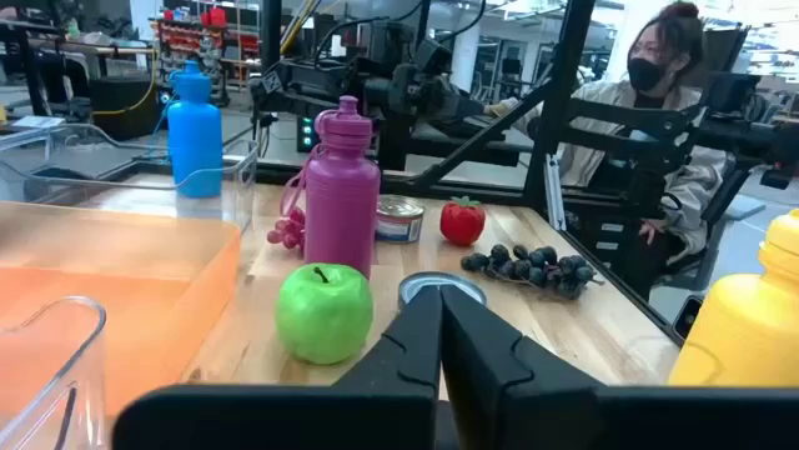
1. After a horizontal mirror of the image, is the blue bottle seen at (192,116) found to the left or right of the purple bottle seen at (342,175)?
right
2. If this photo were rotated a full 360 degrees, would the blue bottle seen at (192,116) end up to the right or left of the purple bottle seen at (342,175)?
left
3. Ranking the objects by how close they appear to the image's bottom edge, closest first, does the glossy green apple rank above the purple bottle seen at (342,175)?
yes
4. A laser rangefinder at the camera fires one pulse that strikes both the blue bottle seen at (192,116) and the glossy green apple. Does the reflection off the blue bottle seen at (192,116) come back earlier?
no
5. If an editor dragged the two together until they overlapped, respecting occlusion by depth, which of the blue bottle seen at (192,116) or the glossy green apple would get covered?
the blue bottle
